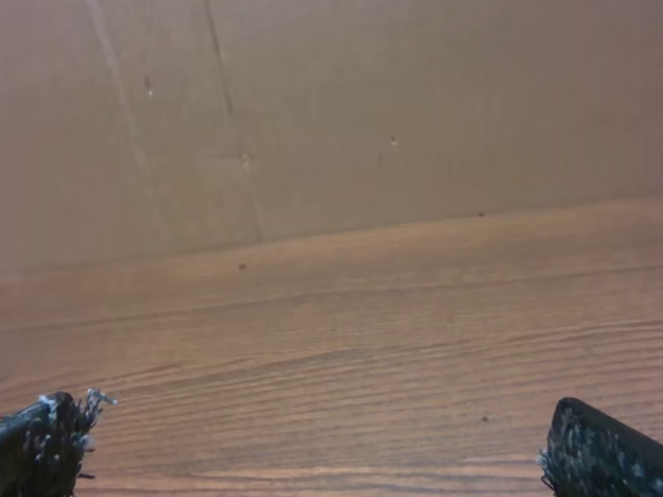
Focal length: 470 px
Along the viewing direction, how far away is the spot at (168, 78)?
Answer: It's 0.574 m away.
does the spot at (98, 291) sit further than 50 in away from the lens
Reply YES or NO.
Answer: NO
